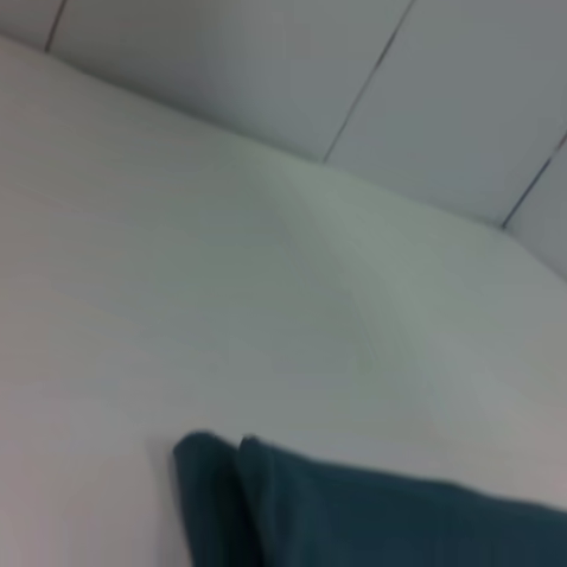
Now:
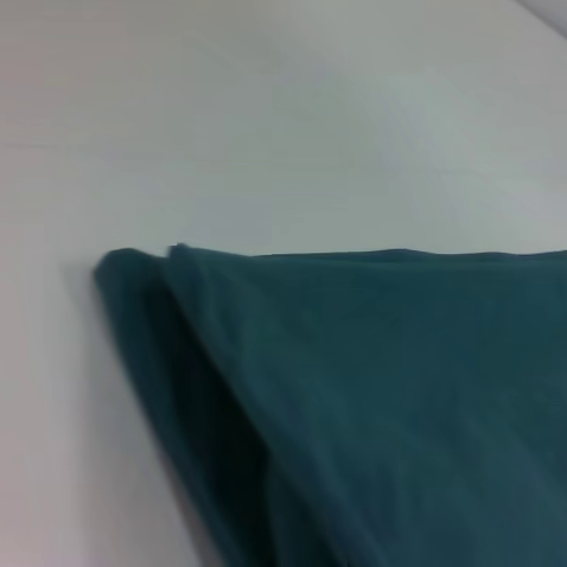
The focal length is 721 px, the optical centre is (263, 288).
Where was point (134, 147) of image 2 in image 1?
[198, 391]
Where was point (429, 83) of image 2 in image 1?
[477, 348]
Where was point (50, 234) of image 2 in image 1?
[108, 480]
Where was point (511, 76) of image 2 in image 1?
[555, 348]
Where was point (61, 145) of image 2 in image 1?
[130, 383]
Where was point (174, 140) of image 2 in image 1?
[236, 386]
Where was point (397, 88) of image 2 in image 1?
[447, 350]
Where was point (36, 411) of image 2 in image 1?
out of view
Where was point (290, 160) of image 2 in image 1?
[344, 418]
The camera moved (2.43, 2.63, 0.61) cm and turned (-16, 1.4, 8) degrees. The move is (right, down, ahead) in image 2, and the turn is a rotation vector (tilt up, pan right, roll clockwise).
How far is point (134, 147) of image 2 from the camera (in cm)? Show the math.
In image 1: (198, 391)
Lens distortion: small
With the camera's turn undone = (198, 391) rotated by (16, -1.4, -8) degrees = (181, 198)
Shift in y = 198 - 147 = 51 px
Pixels from centre = 198 - 288 = -90 px
Depth = (focal length · move down - pixels from centre · move ahead) / shift = (721 · 2.63 - (-90) · 0.61) / 51 = (1896.23 - (-54.9)) / 51 = 1951.13 / 51 = 38.3 cm
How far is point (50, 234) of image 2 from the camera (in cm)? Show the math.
In image 1: (108, 480)
Lens distortion: small
With the camera's turn undone = (108, 480) rotated by (16, -1.4, -8) degrees = (109, 295)
Shift in y = 295 - 234 = 61 px
Pixels from centre = 295 - 288 = 7 px
Depth = (focal length · move down - pixels from centre · move ahead) / shift = (721 · 2.63 - 7 · 0.61) / 61 = (1896.23 - 4.27) / 61 = 1891.96 / 61 = 31.0 cm
